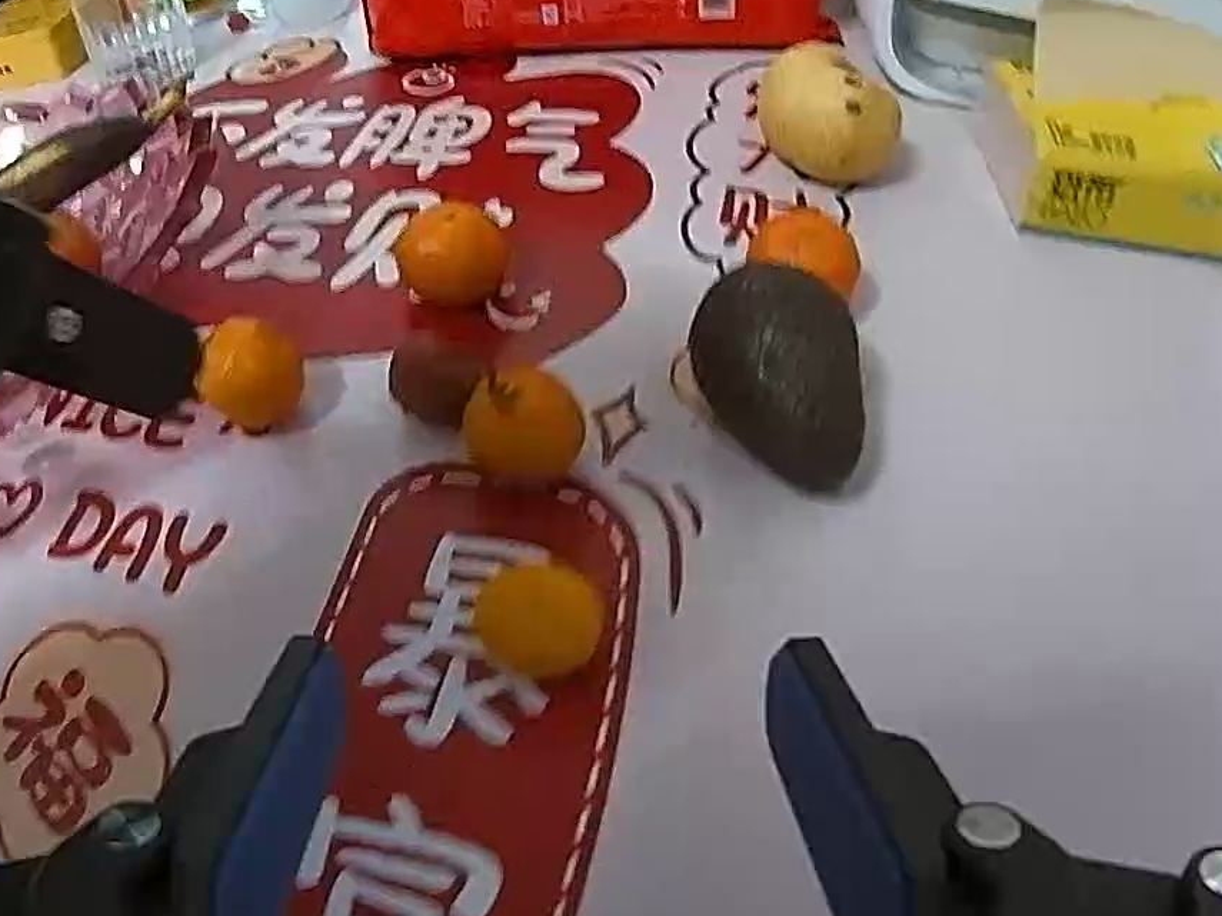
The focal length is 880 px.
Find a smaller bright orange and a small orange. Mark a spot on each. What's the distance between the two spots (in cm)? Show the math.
Smaller bright orange: pixel (793, 237), depth ≈ 31.3 cm
Small orange: pixel (523, 417), depth ≈ 26.9 cm
Gap across the image ≈ 12.0 cm
Depth gap = 31.3 - 26.9 = 4.4 cm
Distance = √(gap across the image² + depth gap²) = √(12.0² + 4.4²) = 12.8 cm
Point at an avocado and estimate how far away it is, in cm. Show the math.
Pixel: (769, 340)
Edges: (768, 264), (783, 477)
Size in the image = √((783 - 768)² + (477 - 264)²) = 214 px
True size ≈ 7.0 cm
Distance = focal length × true size / size in the image = 880 × 7.0 / 214 = 28.8 cm
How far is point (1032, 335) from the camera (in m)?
0.323
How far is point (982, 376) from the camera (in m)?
0.309
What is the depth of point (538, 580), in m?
0.234
